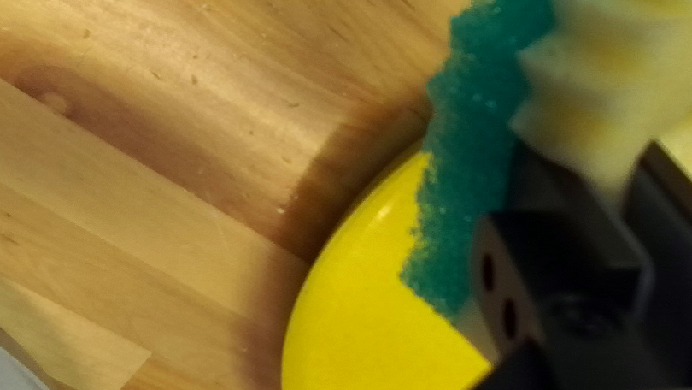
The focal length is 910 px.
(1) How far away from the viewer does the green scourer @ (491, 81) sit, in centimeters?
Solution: Its depth is about 15.5 centimeters.
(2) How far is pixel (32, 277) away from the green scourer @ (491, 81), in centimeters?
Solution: About 23.1 centimeters apart.
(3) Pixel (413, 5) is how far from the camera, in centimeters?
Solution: I'd estimate 30.0 centimeters.
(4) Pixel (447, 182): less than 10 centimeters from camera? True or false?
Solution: False
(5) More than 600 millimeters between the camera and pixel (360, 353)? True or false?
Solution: False
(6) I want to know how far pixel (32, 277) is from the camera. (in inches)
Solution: I'd estimate 13.0 inches.
